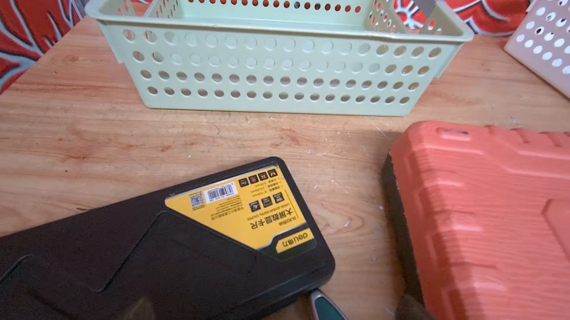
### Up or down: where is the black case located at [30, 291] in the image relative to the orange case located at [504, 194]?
down

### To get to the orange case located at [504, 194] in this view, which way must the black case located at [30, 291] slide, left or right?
right

